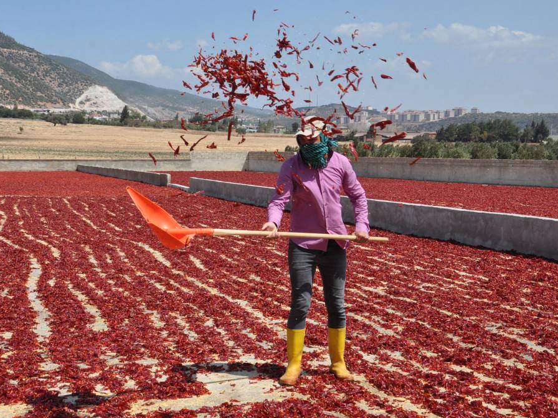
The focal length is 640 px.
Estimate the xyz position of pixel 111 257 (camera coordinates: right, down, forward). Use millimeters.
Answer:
(-3026, 884, 11569)

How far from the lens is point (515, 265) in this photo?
10864 mm

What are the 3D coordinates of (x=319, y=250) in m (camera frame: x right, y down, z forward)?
(0.33, 0.33, 5.16)

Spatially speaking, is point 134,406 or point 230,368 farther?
point 230,368

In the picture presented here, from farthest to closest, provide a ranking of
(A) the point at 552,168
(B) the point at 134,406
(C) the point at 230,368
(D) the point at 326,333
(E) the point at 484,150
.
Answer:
(E) the point at 484,150, (A) the point at 552,168, (D) the point at 326,333, (C) the point at 230,368, (B) the point at 134,406

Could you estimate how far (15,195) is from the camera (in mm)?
26572

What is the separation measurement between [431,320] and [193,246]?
673 centimetres

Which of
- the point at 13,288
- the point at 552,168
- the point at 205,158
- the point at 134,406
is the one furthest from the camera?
the point at 205,158

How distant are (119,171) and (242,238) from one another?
1118 inches

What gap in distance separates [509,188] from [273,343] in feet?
80.1

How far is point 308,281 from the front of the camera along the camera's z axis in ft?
16.9

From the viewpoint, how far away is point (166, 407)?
15.2 feet

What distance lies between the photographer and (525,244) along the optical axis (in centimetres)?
1197

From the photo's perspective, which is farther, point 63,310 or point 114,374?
point 63,310

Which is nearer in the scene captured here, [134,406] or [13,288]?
[134,406]

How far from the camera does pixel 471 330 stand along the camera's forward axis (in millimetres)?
6855

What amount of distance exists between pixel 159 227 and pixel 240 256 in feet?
22.3

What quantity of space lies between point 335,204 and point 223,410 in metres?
1.86

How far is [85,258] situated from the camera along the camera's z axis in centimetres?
1143

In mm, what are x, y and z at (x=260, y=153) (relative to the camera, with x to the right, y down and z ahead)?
(-1593, -4667, 53731)

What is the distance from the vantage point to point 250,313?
760cm

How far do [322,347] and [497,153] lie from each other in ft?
136

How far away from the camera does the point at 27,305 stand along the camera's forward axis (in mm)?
7938
